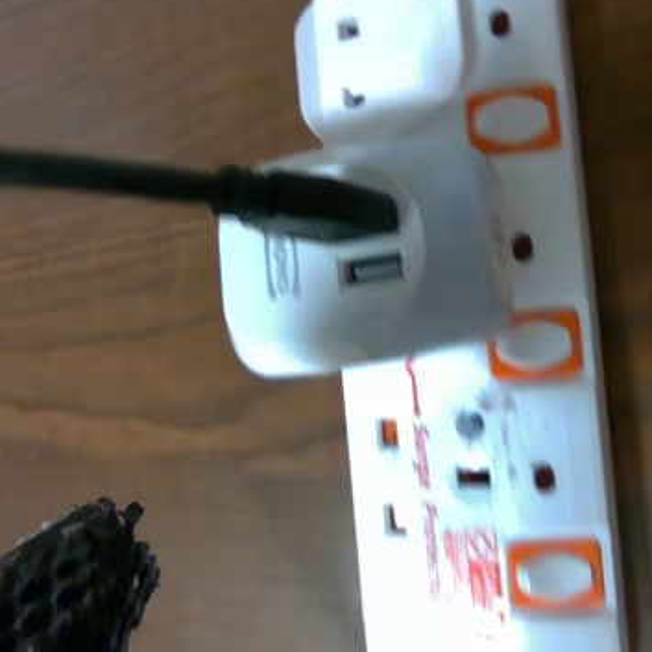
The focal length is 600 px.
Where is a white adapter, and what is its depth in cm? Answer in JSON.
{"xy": [335, 307], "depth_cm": 12.5}
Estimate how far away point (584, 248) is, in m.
0.145
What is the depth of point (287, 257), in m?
0.130
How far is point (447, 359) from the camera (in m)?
0.149
